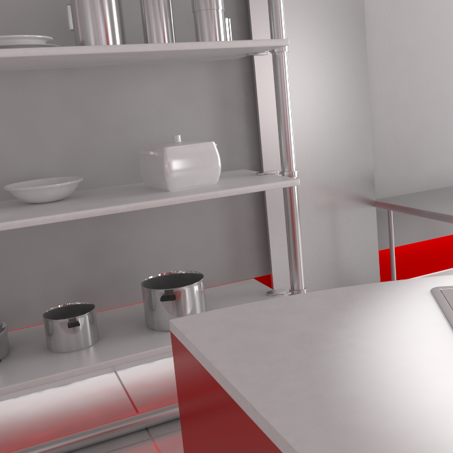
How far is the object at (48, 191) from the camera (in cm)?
219.6
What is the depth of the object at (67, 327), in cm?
218.0
